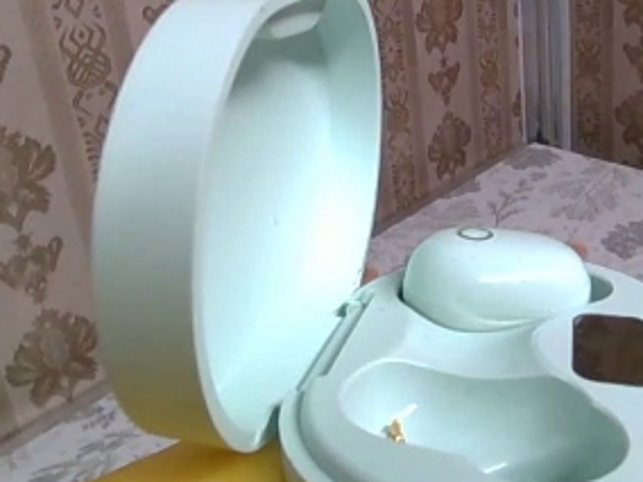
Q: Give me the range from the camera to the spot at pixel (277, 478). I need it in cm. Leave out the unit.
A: 7.5
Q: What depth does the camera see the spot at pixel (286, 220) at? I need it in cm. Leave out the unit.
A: 10.2
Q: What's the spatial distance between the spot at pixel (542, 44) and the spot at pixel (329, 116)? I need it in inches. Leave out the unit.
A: 34.1
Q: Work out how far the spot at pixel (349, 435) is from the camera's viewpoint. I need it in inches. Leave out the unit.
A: 2.9
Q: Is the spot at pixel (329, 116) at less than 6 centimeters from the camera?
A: no
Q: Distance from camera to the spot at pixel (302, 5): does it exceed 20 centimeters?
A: no
